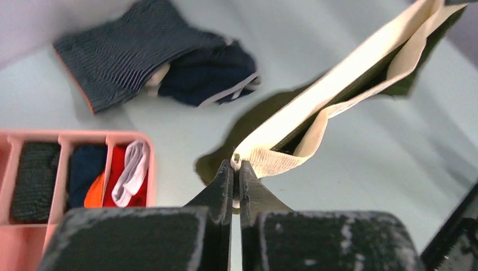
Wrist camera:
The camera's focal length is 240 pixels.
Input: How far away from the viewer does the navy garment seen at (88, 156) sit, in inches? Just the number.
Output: 13.2
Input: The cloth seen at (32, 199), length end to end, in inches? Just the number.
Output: 4.0
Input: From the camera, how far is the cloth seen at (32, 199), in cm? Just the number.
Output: 31.2
